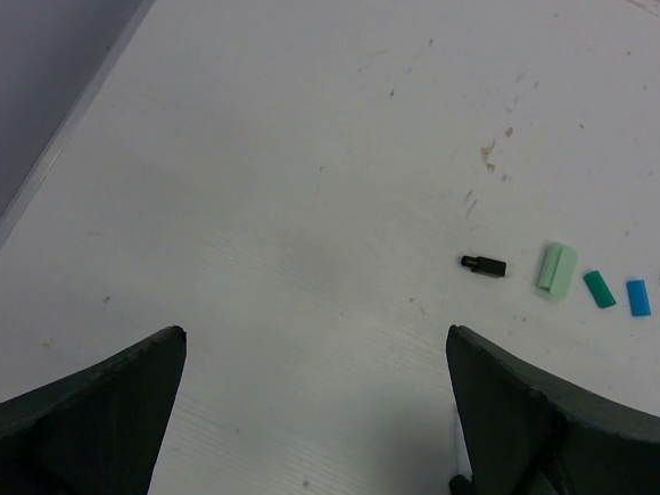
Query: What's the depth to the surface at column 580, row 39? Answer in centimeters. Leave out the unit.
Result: 40.3
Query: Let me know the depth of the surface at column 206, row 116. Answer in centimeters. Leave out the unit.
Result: 35.0
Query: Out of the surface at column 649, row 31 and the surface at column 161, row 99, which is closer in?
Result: surface at column 161, row 99
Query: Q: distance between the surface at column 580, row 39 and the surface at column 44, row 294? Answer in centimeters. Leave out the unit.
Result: 49.5
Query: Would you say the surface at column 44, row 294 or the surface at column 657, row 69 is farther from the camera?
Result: surface at column 657, row 69
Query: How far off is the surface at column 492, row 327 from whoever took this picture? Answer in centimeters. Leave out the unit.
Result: 34.5
